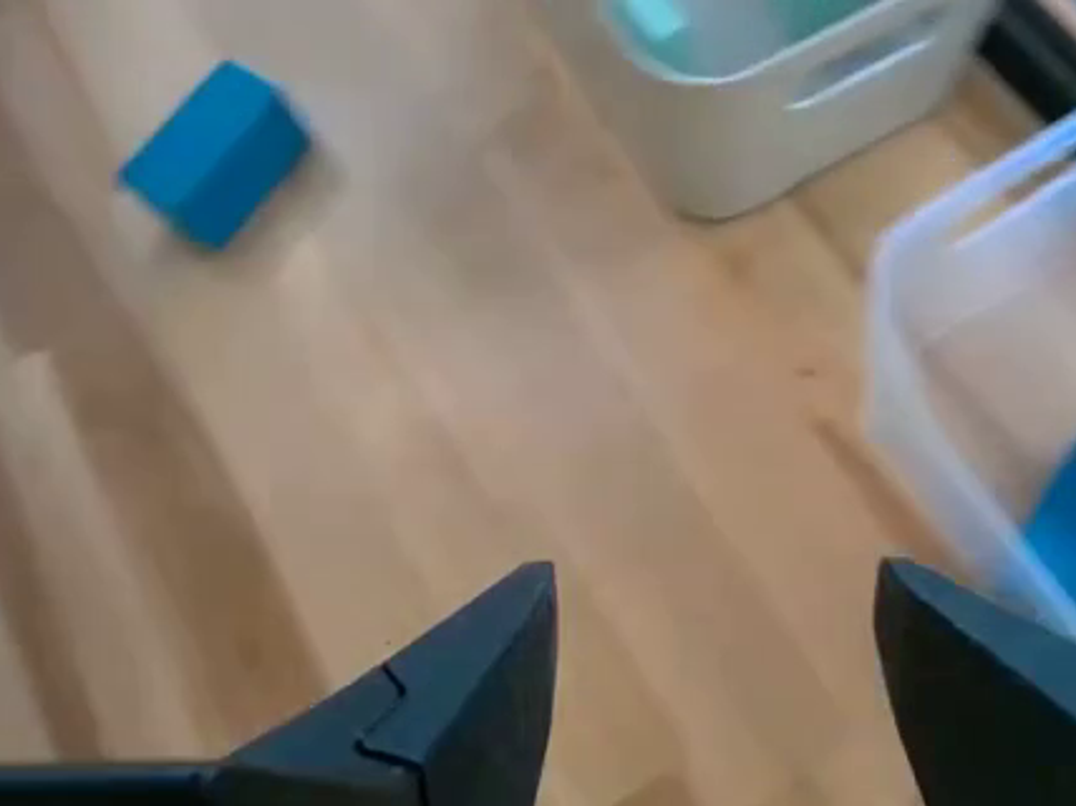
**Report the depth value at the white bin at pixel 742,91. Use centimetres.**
23 cm

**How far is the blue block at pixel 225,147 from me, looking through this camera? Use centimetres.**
29 cm

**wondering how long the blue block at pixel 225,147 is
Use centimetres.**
6 cm

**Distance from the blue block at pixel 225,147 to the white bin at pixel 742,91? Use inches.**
7 in

